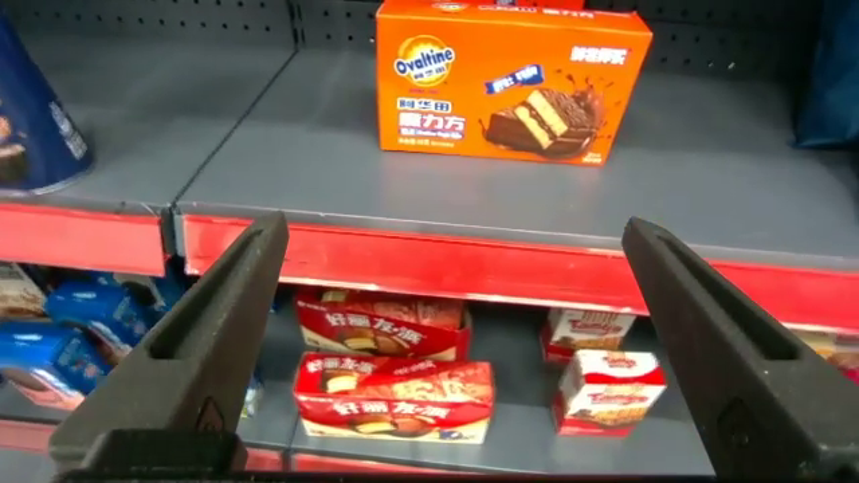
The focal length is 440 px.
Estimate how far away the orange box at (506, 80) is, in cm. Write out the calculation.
Real span ≈ 17.6 cm
Edge pixels: (377, 71), (632, 89)
Apparent span = √((632 - 377)² + (89 - 71)²) = 256 px
Distance = focal length × real span / apparent span = 440 × 17.6 / 256 = 30.3 cm
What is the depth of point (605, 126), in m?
0.318
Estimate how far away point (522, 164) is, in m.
0.342
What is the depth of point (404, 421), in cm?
54.5
